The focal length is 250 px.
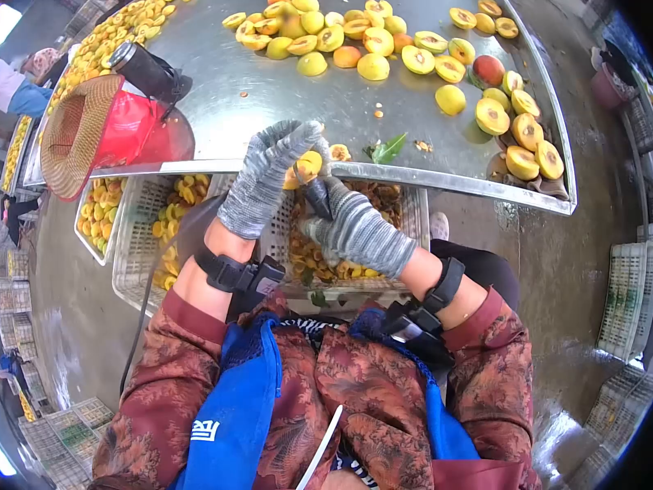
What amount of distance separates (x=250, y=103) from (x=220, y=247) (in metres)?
0.32

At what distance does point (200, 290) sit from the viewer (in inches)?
9.02

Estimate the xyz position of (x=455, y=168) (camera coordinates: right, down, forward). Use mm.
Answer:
(208, -119, 351)

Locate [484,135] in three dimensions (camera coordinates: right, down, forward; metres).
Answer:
(0.279, -0.183, 0.341)

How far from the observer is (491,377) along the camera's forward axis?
19.2cm

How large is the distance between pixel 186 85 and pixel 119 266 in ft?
1.92

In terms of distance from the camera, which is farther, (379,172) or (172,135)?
(172,135)

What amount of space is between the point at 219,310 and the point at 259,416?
138 millimetres

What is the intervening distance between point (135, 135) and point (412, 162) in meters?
0.56

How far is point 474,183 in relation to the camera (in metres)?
0.30

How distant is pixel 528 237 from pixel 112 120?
46.00 inches

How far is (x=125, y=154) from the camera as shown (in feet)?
1.36

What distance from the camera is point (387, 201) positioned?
71.8 cm

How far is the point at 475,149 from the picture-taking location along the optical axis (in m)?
0.34

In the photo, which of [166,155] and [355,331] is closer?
[355,331]

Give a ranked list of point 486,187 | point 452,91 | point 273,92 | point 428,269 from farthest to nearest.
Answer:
point 273,92 > point 452,91 > point 486,187 > point 428,269

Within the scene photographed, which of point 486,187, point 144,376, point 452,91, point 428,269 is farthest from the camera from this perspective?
point 452,91

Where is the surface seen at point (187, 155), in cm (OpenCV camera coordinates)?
(-27.1, -17.6, 41.7)

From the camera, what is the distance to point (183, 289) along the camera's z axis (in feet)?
0.75

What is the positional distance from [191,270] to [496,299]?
336 millimetres

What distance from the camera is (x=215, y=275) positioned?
0.23 meters

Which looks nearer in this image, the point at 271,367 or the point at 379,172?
the point at 271,367

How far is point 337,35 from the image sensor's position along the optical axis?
341mm
